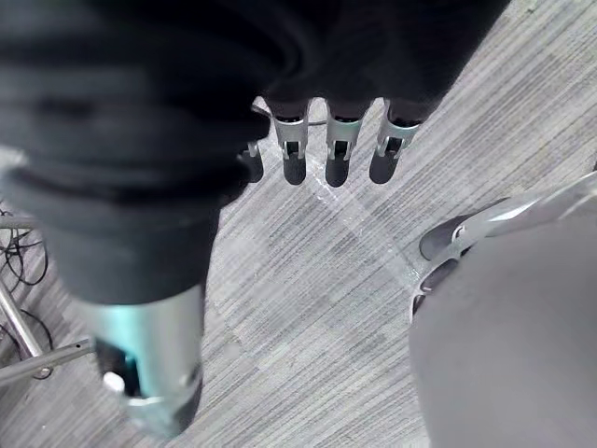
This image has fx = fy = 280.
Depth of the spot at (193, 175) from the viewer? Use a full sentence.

Seen from the camera, the spot at (193, 175) lies at a depth of 2.1 in.

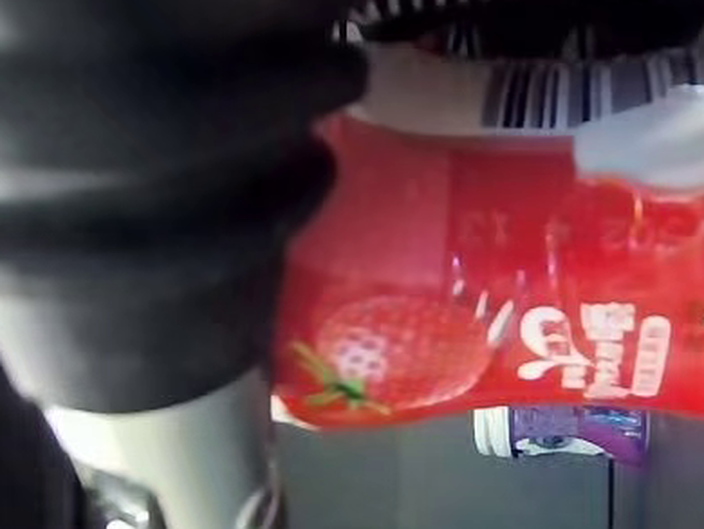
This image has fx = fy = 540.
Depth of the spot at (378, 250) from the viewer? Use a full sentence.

Seen from the camera, the spot at (378, 250) lies at a depth of 3.1 in.

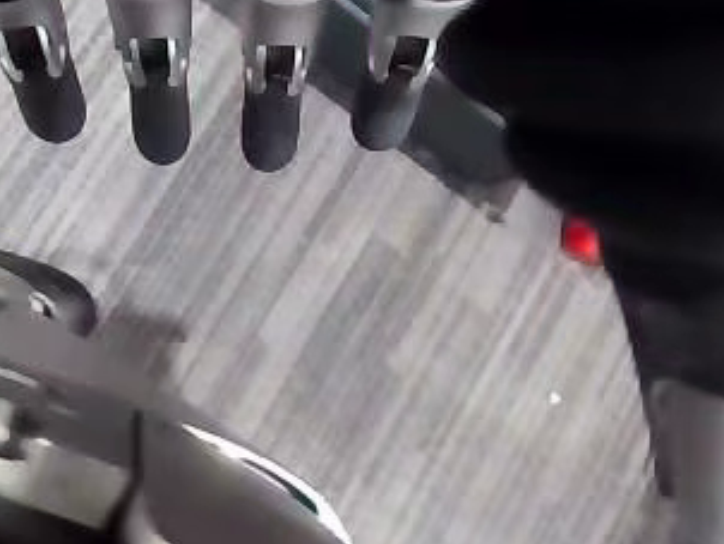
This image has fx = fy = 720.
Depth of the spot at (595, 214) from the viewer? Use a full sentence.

Seen from the camera, the spot at (595, 214) lies at a depth of 3.3 in.

